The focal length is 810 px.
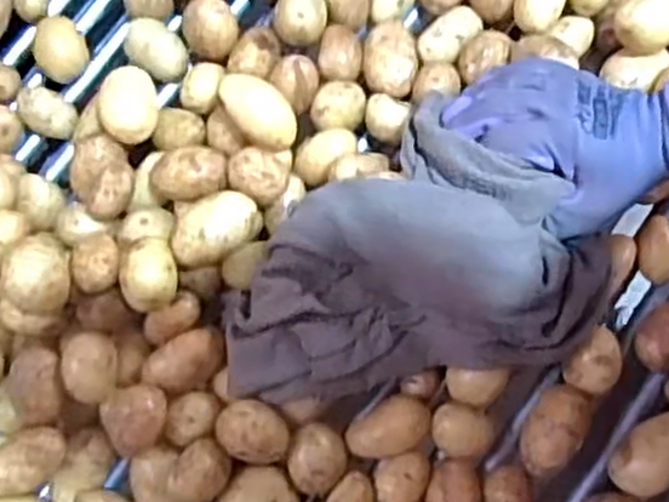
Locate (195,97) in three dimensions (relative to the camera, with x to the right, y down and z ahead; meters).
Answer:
(-0.094, -0.104, 0.551)

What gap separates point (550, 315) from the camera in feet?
1.545

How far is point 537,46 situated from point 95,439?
1.246 feet

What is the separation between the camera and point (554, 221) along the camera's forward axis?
48.2 cm

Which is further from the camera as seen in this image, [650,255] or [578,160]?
[650,255]

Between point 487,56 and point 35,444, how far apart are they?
377 mm

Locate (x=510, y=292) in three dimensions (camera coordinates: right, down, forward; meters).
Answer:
(0.101, 0.024, 0.460)

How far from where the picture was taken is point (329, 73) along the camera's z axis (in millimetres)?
549

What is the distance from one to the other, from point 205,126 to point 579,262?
26.1 centimetres

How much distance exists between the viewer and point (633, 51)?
1.753ft

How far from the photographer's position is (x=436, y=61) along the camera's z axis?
1.804ft

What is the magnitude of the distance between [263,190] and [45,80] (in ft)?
0.634

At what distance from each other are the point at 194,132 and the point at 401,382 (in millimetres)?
215

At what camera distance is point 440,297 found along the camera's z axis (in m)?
0.472

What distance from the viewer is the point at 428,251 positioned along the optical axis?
467 mm

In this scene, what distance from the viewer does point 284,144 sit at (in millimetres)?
532

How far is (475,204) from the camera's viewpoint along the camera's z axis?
0.466 meters

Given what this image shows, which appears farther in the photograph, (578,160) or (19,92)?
(19,92)

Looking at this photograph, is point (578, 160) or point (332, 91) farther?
point (332, 91)

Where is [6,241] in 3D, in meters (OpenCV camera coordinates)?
(-0.198, -0.006, 0.493)

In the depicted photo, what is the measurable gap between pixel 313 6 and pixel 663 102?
231mm
